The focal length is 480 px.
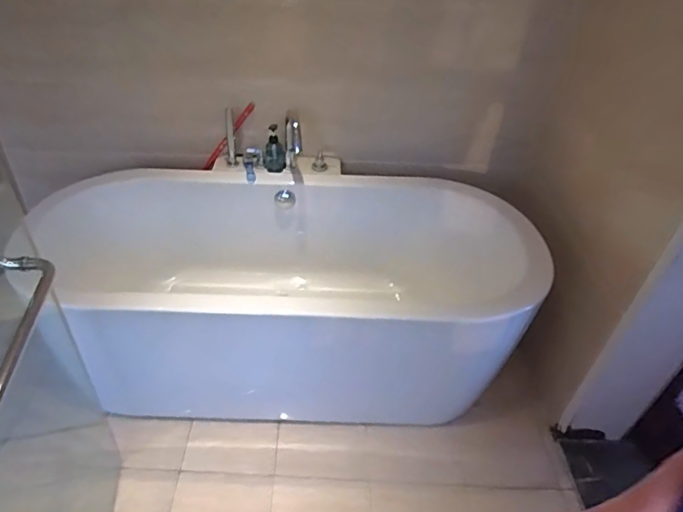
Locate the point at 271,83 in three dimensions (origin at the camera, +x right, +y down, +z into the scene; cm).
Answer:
(-24.5, -60.1, 166.7)

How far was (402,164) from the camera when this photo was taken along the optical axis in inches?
72.96

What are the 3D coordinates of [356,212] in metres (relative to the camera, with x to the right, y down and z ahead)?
(0.050, -0.155, 1.727)

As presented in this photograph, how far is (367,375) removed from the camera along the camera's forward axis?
1.490 meters

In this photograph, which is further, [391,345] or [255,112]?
[255,112]

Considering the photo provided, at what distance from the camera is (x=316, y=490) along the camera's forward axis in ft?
4.824

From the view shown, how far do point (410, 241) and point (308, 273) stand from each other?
0.397 meters

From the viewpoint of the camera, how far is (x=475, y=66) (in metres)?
1.676

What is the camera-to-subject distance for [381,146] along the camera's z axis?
71.56 inches

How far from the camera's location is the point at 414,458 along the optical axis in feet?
4.951

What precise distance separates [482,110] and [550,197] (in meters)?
0.385

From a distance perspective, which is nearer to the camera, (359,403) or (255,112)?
(359,403)

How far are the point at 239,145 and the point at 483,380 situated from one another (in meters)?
1.149

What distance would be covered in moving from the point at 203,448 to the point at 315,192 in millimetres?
925

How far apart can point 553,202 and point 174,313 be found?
1281mm

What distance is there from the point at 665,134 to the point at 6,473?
2.095m

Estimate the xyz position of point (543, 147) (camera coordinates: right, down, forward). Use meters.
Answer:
(0.677, -0.366, 1.687)

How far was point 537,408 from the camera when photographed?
1.646 m

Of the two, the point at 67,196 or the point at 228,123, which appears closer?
the point at 67,196

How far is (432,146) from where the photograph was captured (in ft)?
5.993

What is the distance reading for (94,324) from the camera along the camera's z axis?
122.0 cm
